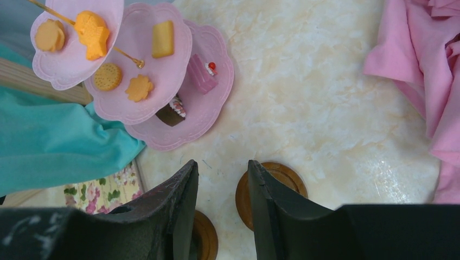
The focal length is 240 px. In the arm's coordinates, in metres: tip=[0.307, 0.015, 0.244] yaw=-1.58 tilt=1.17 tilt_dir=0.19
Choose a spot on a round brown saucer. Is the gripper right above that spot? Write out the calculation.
Round brown saucer: at (283, 173)
Going straight down, the gripper lands at: (291, 180)
Gap right in the picture ~ -0.009 m
Gap up in the picture ~ 0.009 m
Picture right, in the arm's axes = (cos(yaw), sin(yaw)) = (cos(-1.58), sin(-1.58)) = (-0.009, -1.000)
Picture up, in the arm's axes = (-sin(yaw), cos(yaw)) = (1.000, -0.009)
Move = gap right * picture right + gap up * picture up = -0.009 * (-0.009, -1.000) + 0.009 * (1.000, -0.009) = (0.009, 0.009) m
Goal = tip + move = (0.307, 0.015) + (0.009, 0.009) = (0.316, 0.024) m
Length of the move = sqrt(0.009**2 + 0.009**2) = 0.013 m
Lined up (within 0.02 m)? 0.013 < 0.02, so yes
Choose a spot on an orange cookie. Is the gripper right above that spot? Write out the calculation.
Orange cookie: at (141, 86)
Going straight down, the gripper lands at: (291, 180)
Gap right in the picture ~ -0.188 m
Gap up in the picture ~ 0.135 m
Picture right, in the arm's axes = (cos(yaw), sin(yaw)) = (cos(-1.58), sin(-1.58)) = (-0.009, -1.000)
Picture up, in the arm's axes = (-sin(yaw), cos(yaw)) = (1.000, -0.009)
Move = gap right * picture right + gap up * picture up = -0.188 * (-0.009, -1.000) + 0.135 * (1.000, -0.009) = (0.137, 0.187) m
Goal = tip + move = (0.307, 0.015) + (0.137, 0.187) = (0.444, 0.202) m
Length of the move = sqrt(0.137**2 + 0.187**2) = 0.232 m
Lined up (within 0.02 m)? 0.232 >= 0.02, so no
